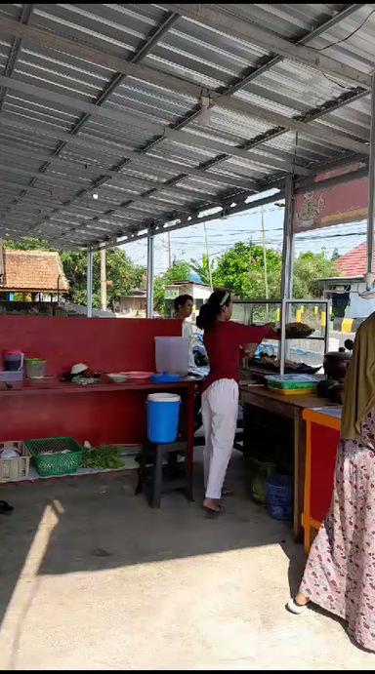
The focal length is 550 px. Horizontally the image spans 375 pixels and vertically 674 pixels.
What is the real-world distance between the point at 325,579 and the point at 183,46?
11.9 feet

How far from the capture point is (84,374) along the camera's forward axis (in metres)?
4.95

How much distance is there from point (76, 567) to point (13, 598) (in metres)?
0.45

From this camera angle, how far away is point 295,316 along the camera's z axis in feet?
17.8

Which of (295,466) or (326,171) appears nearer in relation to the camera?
(295,466)

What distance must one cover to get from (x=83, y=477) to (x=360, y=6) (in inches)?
164

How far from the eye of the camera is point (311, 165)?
5.74 m

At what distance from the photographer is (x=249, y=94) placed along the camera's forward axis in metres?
4.52

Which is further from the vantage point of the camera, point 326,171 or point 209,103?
point 326,171

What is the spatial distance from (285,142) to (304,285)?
18850mm

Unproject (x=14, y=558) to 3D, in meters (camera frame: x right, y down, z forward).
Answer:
(-1.08, 1.38, 3.41)

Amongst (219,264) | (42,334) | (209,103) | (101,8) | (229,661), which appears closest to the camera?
(229,661)

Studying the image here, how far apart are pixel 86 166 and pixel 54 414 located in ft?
13.1

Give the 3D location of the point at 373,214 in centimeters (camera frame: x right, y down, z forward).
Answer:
(115, -76, 339)

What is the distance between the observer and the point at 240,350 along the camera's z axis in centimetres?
467

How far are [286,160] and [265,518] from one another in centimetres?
368

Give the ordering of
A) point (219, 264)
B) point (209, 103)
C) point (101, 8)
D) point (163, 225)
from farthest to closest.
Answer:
1. point (219, 264)
2. point (163, 225)
3. point (209, 103)
4. point (101, 8)

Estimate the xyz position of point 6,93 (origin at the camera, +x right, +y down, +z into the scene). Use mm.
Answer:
(-1864, -2513, 5633)

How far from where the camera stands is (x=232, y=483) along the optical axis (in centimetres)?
498

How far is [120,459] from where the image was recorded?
5.34 meters

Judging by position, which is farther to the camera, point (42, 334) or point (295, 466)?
point (42, 334)

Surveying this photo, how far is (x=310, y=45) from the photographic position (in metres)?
3.57

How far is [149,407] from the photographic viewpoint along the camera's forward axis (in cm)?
434
